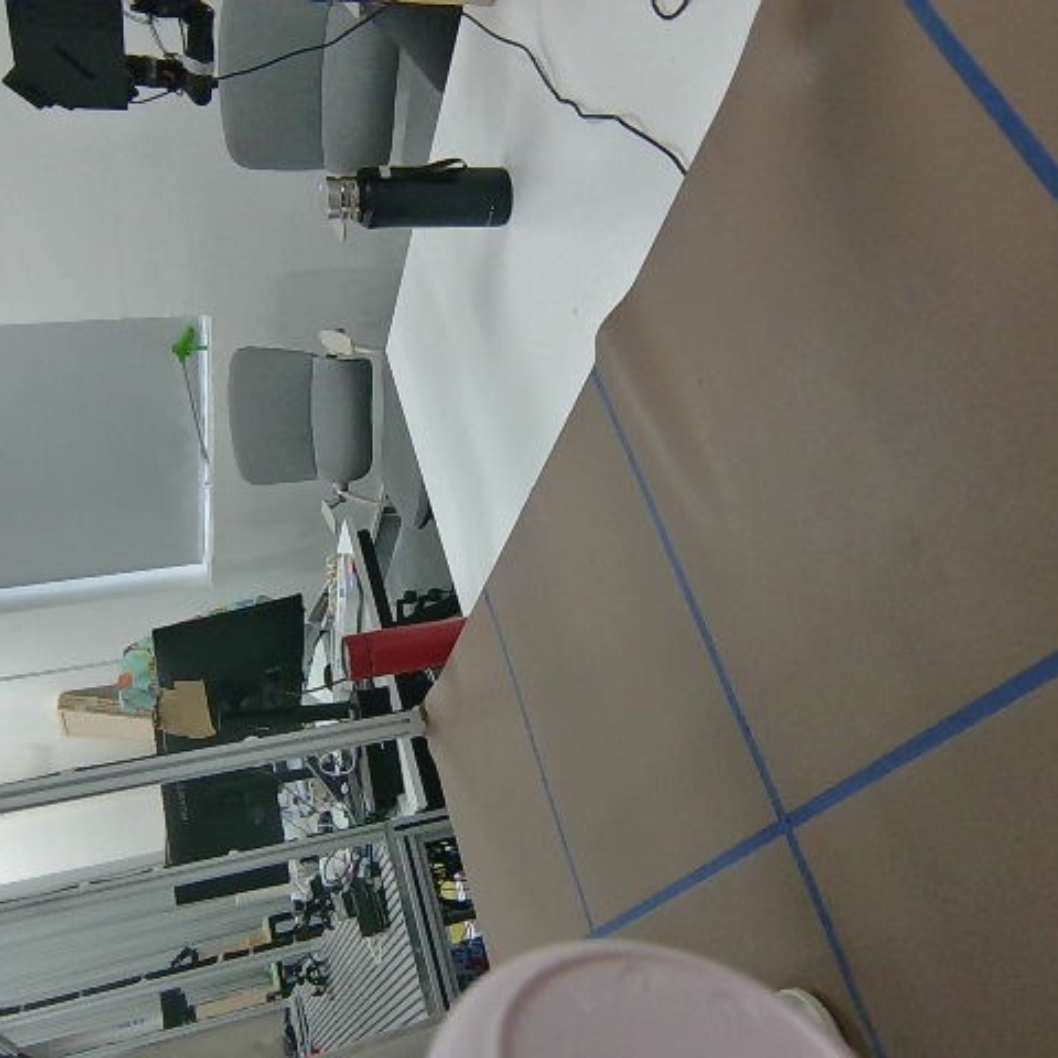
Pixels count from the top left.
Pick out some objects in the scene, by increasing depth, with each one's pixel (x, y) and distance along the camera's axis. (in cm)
- black monitor: [71, 54]; 113.5 cm
- black thermos bottle: [448, 192]; 121.2 cm
- red cylinder: [426, 644]; 140.0 cm
- gray office chair: [294, 415]; 312.8 cm

